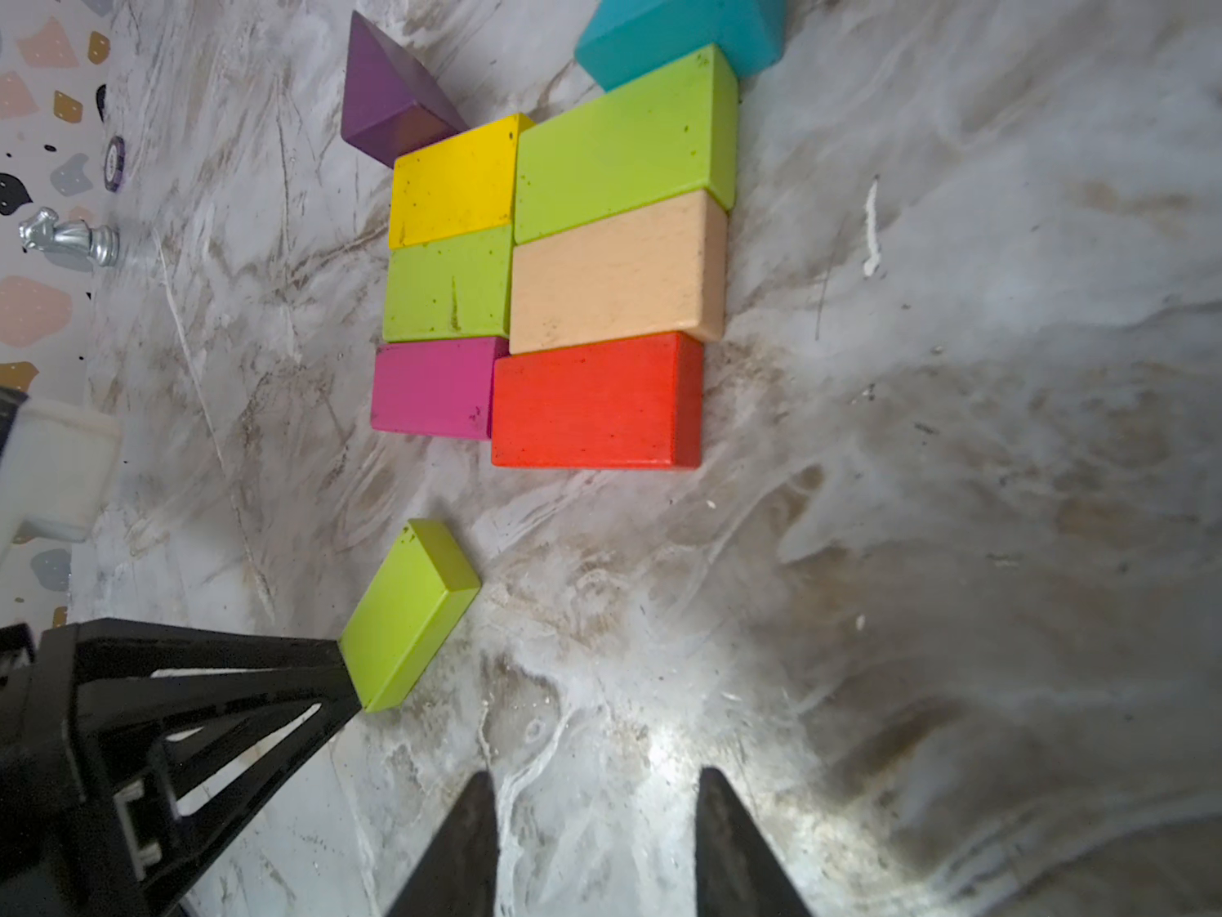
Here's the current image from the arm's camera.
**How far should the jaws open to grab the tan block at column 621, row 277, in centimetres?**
2.9

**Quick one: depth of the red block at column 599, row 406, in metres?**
0.136

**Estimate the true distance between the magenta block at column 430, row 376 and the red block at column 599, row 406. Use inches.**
2.7

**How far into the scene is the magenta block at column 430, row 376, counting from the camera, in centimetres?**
17.5

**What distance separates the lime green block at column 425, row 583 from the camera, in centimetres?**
17.4

